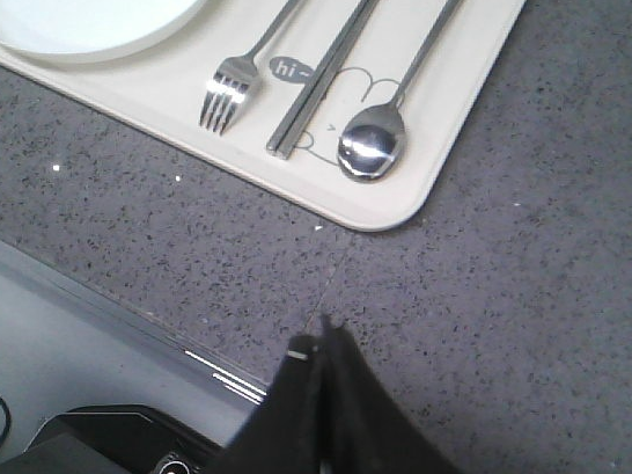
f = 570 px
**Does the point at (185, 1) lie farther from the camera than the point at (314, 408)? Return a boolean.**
True

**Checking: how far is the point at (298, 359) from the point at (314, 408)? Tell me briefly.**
Looks like 15 millimetres.

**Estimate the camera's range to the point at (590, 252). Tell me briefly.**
Estimated at 313 millimetres.

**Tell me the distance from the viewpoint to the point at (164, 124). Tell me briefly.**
346 millimetres, roughly.

